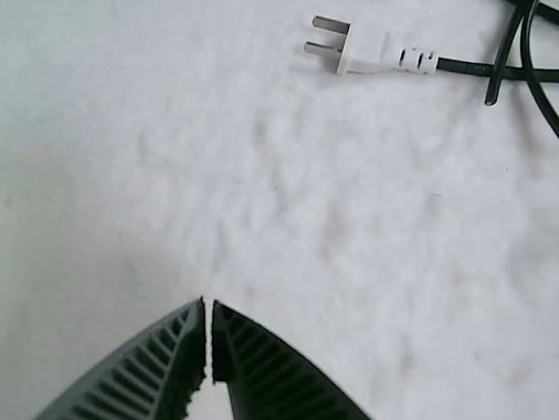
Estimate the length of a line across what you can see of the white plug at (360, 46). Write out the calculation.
Actual size ≈ 5.1 cm
Opposite edges: (307, 42), (435, 53)
Apparent size = sqrt((435 - 307)^2 + (53 - 42)^2) = 128 px
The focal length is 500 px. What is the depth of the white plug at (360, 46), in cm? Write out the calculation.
Depth = focal length * actual size / apparent size = 500 * 5.1 / 128 = 19.9 cm
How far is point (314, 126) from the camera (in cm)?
20.2
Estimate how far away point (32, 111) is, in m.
0.227
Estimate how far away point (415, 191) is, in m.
0.187
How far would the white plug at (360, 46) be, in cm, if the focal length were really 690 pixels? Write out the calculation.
Depth = focal length * actual size / apparent size = 690 * 5.1 / 128 = 27.5 cm
